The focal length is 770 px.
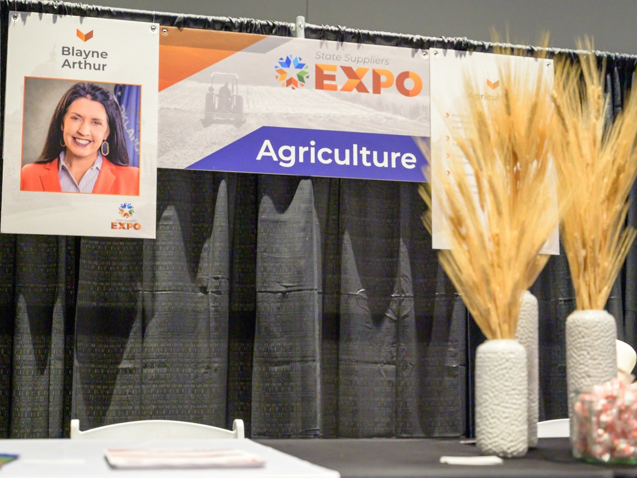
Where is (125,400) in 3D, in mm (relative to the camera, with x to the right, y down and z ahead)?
(-704, 592, 2808)

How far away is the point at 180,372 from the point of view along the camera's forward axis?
286 cm

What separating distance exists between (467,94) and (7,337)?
2173 millimetres

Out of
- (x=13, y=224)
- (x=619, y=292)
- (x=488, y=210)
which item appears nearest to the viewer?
(x=488, y=210)

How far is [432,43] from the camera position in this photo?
10.4ft

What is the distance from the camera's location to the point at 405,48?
10.1 ft

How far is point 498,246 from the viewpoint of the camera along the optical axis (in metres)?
1.15

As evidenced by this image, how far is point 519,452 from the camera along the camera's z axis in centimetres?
114

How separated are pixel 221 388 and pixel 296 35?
1.41m

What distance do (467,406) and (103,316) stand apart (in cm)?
149

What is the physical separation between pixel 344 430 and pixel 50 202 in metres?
1.38

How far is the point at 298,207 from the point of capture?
9.82 ft

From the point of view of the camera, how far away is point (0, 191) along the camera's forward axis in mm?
2839

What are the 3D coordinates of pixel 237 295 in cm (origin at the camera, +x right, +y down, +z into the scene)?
(-31, 22, 300)

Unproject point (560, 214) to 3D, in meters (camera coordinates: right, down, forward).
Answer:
(0.37, -0.04, 1.18)

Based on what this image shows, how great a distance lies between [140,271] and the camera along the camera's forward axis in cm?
288

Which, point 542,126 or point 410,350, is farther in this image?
point 410,350

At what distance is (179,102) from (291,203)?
0.57 m

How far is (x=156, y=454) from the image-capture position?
1.03 m

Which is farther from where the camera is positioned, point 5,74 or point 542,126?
point 5,74

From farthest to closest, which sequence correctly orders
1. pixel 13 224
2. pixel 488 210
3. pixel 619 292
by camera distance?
pixel 619 292 > pixel 13 224 > pixel 488 210

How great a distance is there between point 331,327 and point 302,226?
422 millimetres

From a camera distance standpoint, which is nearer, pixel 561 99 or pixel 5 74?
pixel 561 99
